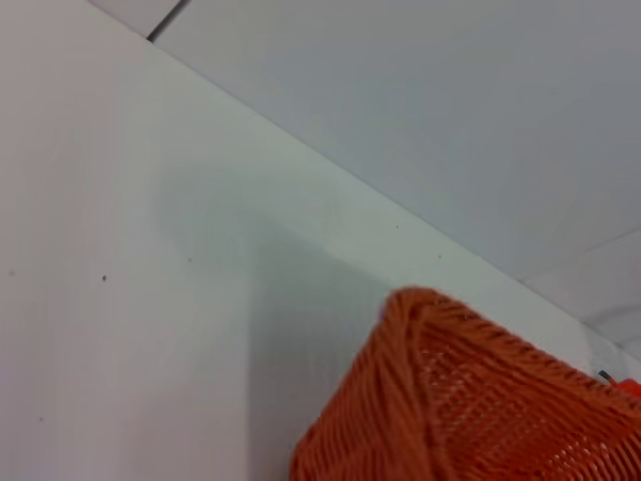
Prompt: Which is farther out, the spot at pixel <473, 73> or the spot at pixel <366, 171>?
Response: the spot at pixel <366, 171>

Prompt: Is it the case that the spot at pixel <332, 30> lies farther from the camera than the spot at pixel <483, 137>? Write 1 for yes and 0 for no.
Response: 0

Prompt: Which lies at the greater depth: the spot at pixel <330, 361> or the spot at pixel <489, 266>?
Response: the spot at pixel <489, 266>

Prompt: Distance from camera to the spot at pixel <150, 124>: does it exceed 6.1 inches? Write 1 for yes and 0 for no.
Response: 1

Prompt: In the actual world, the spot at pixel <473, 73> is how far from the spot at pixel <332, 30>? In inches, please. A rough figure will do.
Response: about 3 inches

